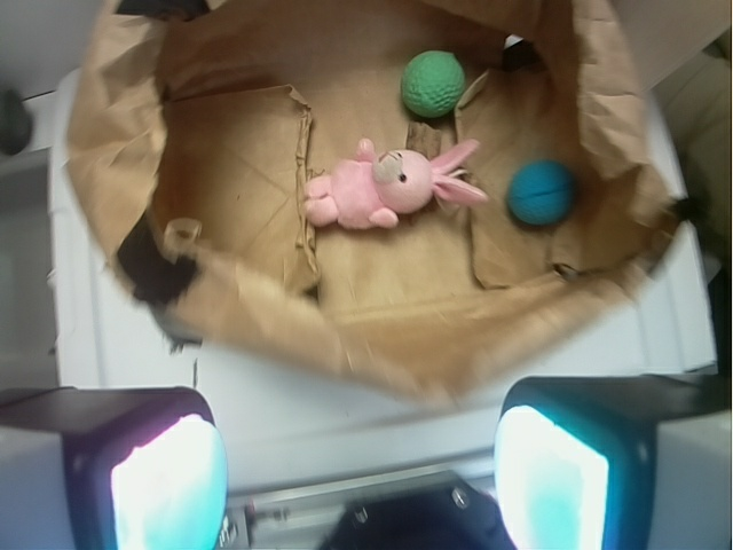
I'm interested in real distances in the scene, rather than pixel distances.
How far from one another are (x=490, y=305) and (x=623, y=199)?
0.10 m

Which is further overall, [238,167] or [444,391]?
[238,167]

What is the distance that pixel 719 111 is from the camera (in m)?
0.34

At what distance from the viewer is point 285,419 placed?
23.2 centimetres

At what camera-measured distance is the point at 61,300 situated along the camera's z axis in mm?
232

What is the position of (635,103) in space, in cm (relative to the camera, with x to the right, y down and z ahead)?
(12.7, -7.8, 15.5)

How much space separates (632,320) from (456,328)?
130mm

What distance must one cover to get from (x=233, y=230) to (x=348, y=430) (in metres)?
0.14

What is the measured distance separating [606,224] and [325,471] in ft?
0.70

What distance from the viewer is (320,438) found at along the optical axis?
0.23 m

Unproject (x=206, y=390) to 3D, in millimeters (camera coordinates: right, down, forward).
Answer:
(-88, 68, 231)

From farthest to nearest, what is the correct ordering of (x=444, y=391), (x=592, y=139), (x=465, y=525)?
1. (x=465, y=525)
2. (x=592, y=139)
3. (x=444, y=391)

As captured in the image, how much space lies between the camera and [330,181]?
22.8cm

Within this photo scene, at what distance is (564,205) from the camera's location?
224mm

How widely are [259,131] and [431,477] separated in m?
0.25

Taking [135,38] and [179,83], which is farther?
[179,83]

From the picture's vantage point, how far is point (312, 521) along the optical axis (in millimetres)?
226

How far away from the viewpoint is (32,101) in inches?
10.00

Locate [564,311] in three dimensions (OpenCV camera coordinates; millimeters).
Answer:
(73, 10, 125)

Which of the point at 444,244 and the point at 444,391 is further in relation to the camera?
the point at 444,244

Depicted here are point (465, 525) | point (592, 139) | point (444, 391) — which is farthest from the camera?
point (465, 525)

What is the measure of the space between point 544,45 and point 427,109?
7.3 cm

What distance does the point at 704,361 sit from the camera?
0.819ft
